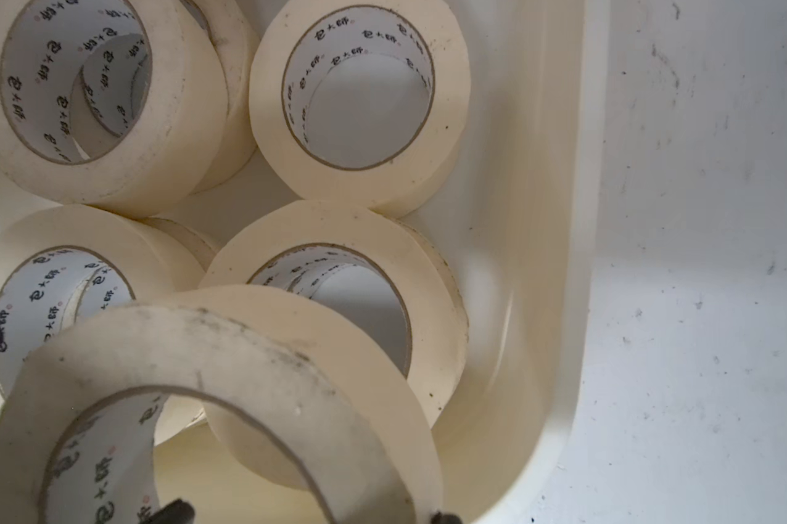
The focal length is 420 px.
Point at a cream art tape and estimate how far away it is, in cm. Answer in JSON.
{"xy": [355, 20], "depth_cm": 22.5}
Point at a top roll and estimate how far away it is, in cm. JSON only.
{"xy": [79, 7], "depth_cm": 20.7}
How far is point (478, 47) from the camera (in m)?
0.244
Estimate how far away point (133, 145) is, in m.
0.192
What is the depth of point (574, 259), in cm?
15.1
